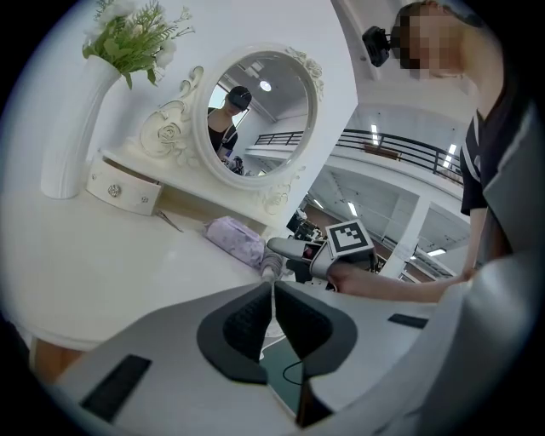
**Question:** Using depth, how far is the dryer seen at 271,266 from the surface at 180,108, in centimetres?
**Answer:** About 50.0 centimetres apart.

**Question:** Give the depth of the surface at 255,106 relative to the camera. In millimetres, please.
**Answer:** I'd say 4233 millimetres.

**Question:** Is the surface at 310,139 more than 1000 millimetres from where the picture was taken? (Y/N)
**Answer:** N

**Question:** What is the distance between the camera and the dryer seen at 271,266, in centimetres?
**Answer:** Maybe 28.3 centimetres.

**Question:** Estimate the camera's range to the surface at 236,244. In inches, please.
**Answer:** Close to 12.0 inches.

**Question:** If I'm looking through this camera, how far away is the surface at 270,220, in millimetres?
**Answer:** Roughly 654 millimetres from the viewpoint.

